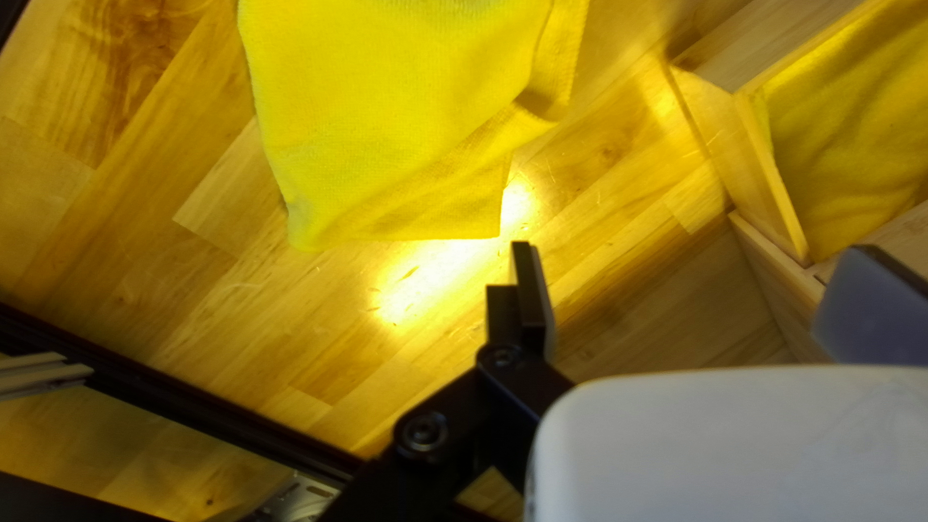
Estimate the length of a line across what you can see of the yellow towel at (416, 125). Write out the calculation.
True size ≈ 14.9 cm
Endpoints: (259, 125), (552, 125)
Size in the image = 552 - 259 = 293 px
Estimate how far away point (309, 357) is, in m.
0.397
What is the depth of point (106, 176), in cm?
29.7
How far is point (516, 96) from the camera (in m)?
0.249
